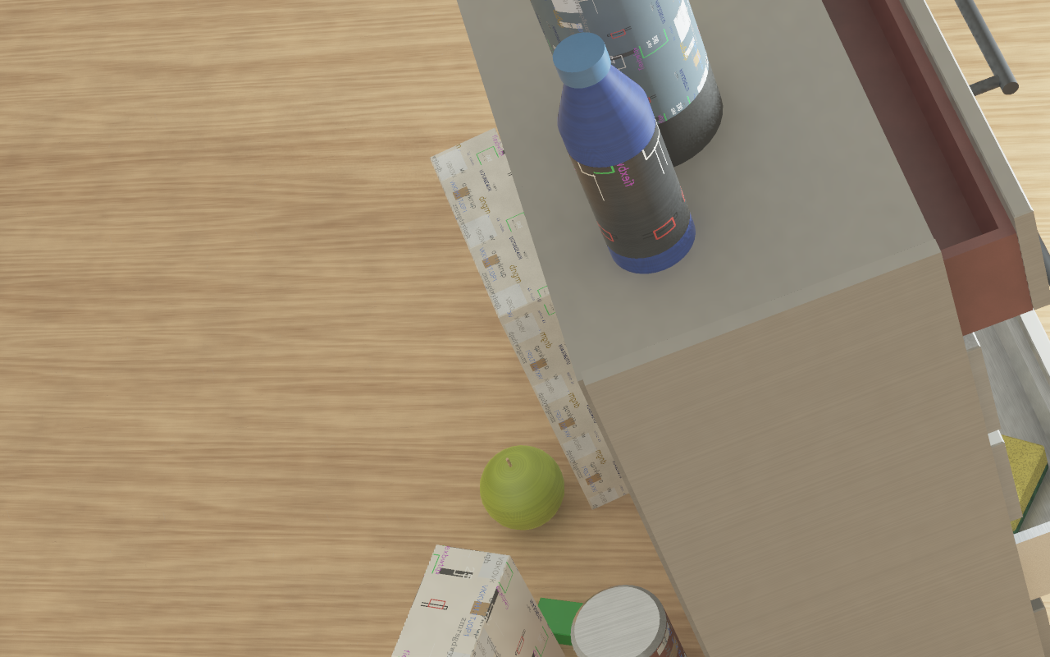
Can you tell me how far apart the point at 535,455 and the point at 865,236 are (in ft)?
2.07

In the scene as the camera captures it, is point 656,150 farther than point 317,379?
No

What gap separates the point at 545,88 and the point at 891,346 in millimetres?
291

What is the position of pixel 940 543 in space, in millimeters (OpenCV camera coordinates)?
(275, 142, 1628)

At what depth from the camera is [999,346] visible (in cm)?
187.5

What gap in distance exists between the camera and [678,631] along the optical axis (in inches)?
76.57

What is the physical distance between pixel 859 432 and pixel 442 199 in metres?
0.86

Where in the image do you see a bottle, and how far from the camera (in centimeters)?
[621, 159], 139.0 centimeters

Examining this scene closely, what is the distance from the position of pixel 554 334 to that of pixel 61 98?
88.4cm

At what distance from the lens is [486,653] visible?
181.2cm

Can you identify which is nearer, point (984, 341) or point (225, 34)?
point (984, 341)

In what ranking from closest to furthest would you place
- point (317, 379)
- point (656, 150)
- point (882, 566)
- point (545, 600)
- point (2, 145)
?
point (656, 150) < point (882, 566) < point (545, 600) < point (317, 379) < point (2, 145)

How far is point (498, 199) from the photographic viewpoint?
191.4cm

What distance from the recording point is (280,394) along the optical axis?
2219mm

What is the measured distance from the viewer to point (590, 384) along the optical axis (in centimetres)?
142.9

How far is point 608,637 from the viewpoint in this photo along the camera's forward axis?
1.83 m

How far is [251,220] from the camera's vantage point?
2.37 m

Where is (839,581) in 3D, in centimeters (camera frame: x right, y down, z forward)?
(20.9, 16.8, 163.5)
